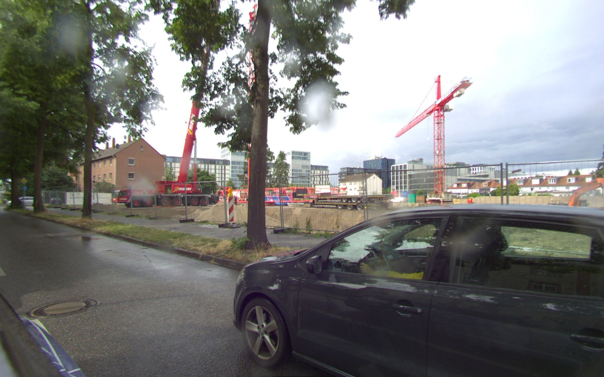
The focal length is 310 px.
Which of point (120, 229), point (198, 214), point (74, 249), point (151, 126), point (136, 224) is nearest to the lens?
point (74, 249)

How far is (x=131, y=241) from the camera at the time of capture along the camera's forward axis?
10444mm

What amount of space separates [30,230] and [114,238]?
20.3ft

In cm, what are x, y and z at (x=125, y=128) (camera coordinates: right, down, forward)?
(-1016, -343, 1861)

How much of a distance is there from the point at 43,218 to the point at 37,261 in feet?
56.1

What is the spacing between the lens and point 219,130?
8.96 metres

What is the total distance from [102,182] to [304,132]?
6824 cm

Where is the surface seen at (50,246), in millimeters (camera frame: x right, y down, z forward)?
(-7404, 1725, 9404)

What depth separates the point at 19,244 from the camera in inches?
377

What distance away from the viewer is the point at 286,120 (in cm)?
967

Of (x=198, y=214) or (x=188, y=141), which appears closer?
(x=198, y=214)

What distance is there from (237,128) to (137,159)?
61043 mm

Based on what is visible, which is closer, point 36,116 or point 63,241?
point 63,241

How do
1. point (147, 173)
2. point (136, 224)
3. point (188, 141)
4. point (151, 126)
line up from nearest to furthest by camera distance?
point (136, 224), point (151, 126), point (188, 141), point (147, 173)

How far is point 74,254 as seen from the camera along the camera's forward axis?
8.07 meters

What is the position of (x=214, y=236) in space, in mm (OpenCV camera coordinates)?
(-2600, 1494, 9784)

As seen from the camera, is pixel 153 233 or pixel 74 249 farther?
pixel 153 233

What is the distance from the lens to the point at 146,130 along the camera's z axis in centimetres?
1944

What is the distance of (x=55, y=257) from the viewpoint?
7584 millimetres

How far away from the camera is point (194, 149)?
170ft

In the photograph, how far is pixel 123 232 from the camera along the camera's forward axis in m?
11.6

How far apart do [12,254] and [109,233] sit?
4.10 metres

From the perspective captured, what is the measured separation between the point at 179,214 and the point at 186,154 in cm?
1299
